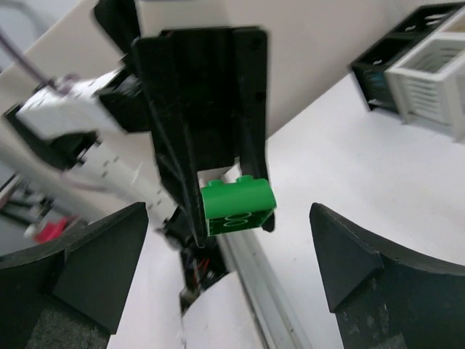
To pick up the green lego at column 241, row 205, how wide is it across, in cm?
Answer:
4 centimeters
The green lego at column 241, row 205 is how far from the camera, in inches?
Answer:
6 inches
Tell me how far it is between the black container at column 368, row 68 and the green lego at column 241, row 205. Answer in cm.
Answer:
52 centimeters
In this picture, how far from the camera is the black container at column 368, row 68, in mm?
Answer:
543 millimeters
